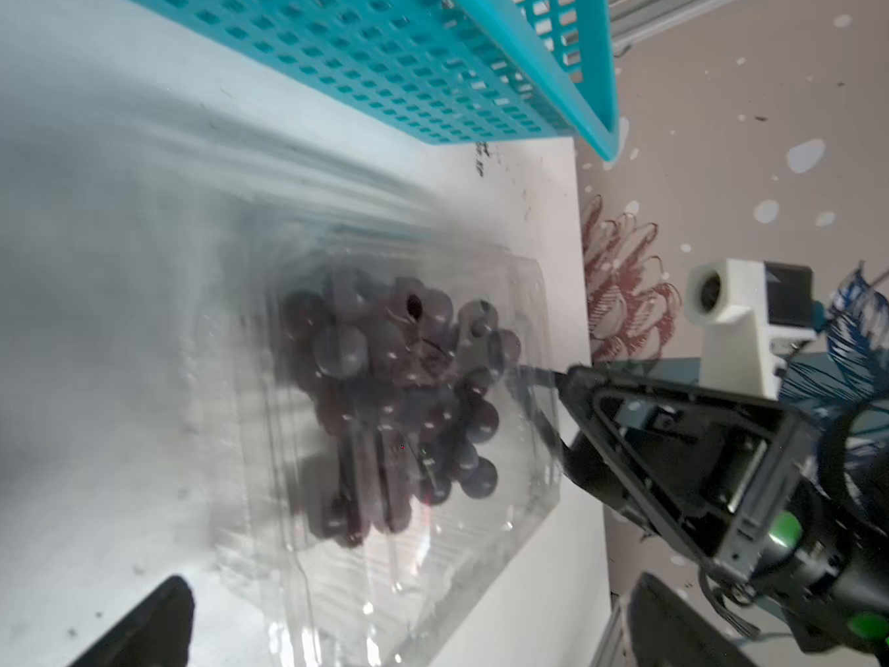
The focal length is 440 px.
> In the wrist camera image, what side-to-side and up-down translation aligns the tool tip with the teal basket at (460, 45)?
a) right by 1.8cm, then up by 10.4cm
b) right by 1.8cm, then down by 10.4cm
a) right by 1.8cm, then up by 10.4cm
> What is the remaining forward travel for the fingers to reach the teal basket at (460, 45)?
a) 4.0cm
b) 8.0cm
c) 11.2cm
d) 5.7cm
c) 11.2cm
